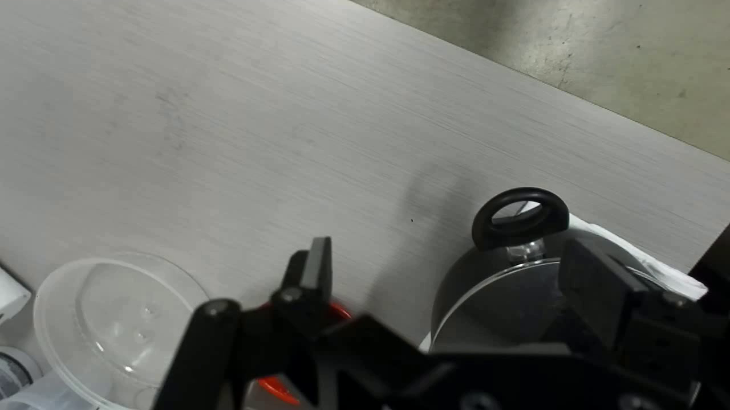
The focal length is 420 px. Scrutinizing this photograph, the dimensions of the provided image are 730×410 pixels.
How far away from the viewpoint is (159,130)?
516 mm

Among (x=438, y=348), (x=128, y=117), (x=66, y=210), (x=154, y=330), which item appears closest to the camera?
(x=438, y=348)

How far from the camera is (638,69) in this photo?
129.7cm

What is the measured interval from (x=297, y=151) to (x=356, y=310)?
22.2cm

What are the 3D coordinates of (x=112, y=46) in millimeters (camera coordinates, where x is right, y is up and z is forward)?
(-297, 189, 492)

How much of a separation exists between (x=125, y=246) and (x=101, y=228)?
0.132ft

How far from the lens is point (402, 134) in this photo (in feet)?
1.56

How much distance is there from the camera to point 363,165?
495mm

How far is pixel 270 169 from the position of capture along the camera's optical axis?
1.683 feet

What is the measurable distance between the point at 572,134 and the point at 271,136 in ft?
1.11

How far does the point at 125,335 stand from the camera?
0.62 metres

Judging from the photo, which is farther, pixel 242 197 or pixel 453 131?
pixel 242 197

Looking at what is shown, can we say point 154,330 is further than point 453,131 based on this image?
Yes

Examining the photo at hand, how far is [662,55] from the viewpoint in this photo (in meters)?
1.28

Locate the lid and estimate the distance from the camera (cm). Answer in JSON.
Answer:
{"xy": [502, 302], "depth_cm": 37.8}

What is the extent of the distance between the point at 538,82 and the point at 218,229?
0.42 meters

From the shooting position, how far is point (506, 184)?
1.563 feet

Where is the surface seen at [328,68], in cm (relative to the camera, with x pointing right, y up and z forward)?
(-4.2, 15.4, 46.6)
